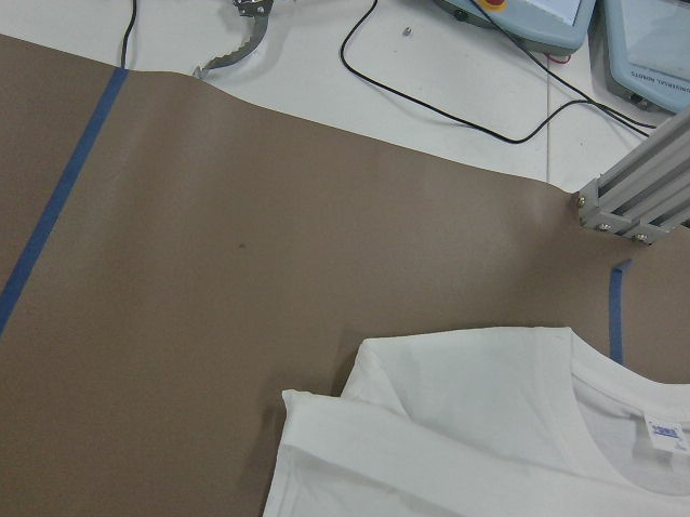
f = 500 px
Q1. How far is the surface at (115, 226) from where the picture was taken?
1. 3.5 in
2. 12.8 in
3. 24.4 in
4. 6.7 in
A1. 2. 12.8 in

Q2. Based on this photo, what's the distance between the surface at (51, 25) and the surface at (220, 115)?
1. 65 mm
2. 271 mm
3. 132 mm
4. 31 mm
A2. 2. 271 mm

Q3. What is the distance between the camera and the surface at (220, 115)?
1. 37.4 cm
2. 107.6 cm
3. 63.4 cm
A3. 1. 37.4 cm

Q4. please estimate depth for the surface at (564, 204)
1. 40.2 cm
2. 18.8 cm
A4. 1. 40.2 cm

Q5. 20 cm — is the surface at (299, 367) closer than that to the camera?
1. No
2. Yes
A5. 1. No

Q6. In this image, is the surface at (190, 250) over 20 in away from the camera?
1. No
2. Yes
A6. 1. No

